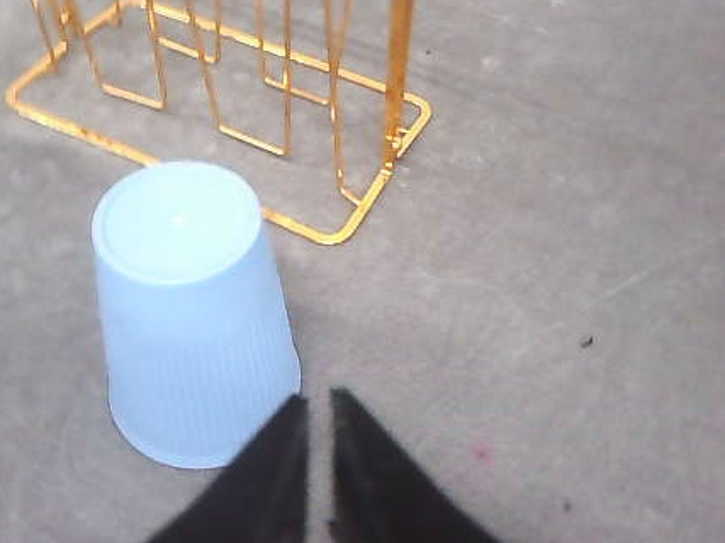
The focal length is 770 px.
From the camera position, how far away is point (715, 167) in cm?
43.9

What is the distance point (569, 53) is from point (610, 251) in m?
0.165

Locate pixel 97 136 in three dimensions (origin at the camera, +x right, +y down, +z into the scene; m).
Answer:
(-0.150, -0.076, 0.424)

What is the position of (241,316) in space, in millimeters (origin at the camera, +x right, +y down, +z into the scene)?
(-41, 15, 261)

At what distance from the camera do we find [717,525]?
0.314 meters

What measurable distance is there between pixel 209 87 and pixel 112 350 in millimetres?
204

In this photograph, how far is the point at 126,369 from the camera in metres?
0.274

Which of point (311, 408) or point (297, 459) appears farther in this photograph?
point (311, 408)

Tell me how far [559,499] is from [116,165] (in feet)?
0.910

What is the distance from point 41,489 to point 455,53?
1.146ft

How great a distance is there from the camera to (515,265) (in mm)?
387

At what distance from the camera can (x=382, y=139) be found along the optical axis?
438 millimetres

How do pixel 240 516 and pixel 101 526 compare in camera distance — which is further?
pixel 101 526

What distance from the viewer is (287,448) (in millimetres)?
104

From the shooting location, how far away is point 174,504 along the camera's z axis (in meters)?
0.301

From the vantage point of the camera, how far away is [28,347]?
1.115 feet

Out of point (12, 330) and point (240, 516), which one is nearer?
point (240, 516)

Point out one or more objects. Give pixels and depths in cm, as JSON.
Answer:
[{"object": "rack", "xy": [406, 0], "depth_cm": 33.8}]
